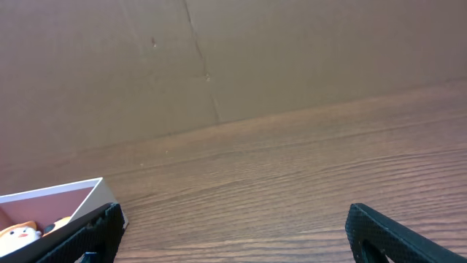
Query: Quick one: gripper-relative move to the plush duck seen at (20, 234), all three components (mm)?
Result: 311 left, 210 down, 175 forward
